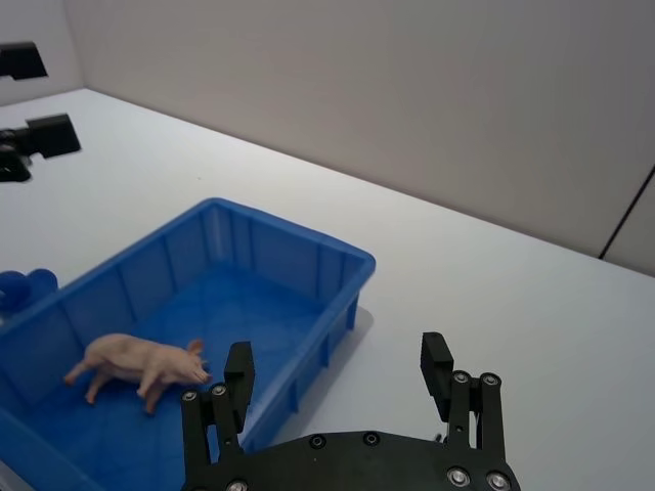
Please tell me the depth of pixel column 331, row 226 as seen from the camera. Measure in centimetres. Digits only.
49.1
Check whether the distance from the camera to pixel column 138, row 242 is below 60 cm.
yes
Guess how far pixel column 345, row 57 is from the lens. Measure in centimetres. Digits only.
52.0
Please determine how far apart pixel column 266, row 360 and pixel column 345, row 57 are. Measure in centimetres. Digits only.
39.6
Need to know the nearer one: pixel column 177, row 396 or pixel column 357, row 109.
pixel column 177, row 396
